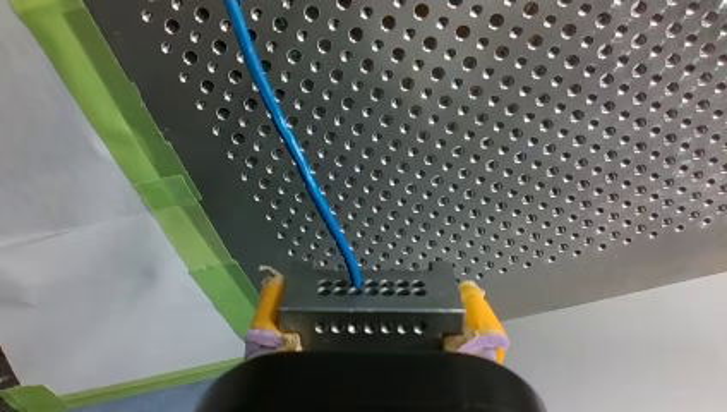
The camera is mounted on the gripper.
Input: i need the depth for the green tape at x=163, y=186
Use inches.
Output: That's 14.9in.
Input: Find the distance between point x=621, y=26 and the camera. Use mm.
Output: 309mm, roughly.
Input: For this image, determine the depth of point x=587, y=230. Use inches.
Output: 16.3in or so.
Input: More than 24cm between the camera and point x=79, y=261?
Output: Yes.
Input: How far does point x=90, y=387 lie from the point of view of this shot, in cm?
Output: 55.8cm from the camera.
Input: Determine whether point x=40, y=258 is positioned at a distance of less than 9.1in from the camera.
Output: No.
